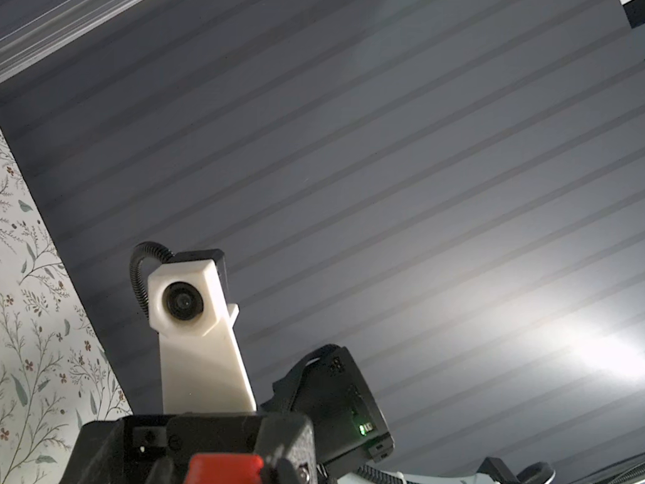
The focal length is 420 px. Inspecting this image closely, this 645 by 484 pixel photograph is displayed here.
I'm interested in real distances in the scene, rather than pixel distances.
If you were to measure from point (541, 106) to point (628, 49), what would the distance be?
0.463ft

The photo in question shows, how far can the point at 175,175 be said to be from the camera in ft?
2.170

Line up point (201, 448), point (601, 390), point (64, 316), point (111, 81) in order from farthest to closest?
point (601, 390) → point (111, 81) → point (64, 316) → point (201, 448)

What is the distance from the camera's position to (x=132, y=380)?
2.220ft

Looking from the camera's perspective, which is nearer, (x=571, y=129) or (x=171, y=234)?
(x=171, y=234)

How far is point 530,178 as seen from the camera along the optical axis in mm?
762

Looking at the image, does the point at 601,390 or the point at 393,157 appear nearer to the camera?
the point at 393,157

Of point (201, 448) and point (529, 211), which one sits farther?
point (529, 211)

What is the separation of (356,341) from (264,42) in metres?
0.480

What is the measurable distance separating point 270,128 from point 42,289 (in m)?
0.412

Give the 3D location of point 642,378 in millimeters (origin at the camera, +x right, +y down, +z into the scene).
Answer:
(492, 206, 824)

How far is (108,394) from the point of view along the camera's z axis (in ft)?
1.852

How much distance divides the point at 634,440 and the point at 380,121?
64.1 centimetres

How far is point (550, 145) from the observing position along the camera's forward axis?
761mm

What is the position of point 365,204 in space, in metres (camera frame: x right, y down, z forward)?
(0.060, -0.057, 0.721)

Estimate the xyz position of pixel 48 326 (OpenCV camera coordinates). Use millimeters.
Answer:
(-353, 103, 480)

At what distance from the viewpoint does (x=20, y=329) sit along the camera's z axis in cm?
42.5

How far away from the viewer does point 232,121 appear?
2.201 feet

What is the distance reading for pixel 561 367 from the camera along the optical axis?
800 mm

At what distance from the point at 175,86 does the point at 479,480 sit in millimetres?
617

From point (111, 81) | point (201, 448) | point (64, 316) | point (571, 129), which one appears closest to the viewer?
point (201, 448)

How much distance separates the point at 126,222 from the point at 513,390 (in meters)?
0.691

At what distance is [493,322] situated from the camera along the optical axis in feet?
2.543
